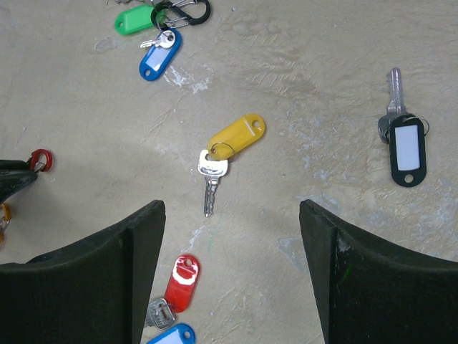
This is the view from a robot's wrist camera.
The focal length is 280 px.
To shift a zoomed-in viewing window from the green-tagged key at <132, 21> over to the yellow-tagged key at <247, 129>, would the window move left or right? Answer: right
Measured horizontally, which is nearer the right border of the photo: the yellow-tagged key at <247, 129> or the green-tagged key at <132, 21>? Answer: the yellow-tagged key
